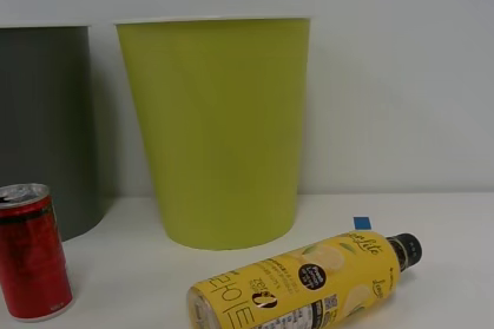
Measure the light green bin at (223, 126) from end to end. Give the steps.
Physical size ≈ 22.4 cm
Opposite edges: (213, 20), (218, 247)
Size in the image = √((218 − 213)² + (247 − 20)²) = 227 px
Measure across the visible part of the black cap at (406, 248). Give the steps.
Physical size ≈ 2.8 cm
Opposite edges: (401, 234), (413, 264)
Size in the image = √((413 − 401)² + (264 − 234)²) = 32 px
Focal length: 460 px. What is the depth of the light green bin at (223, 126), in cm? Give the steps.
Distance = focal length × physical size / size in the image = 460 × 22.4 / 227 = 45.4 cm
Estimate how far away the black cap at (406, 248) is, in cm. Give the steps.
Distance = focal length × physical size / size in the image = 460 × 2.8 / 32 = 40.2 cm
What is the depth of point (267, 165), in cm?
47.0
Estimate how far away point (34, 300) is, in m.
0.379
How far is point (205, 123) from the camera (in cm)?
42.9
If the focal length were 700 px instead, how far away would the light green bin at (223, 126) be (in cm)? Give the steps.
Distance = focal length × physical size / size in the image = 700 × 22.4 / 227 = 69.1 cm
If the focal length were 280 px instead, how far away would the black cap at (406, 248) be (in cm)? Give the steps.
Distance = focal length × physical size / size in the image = 280 × 2.8 / 32 = 24.5 cm
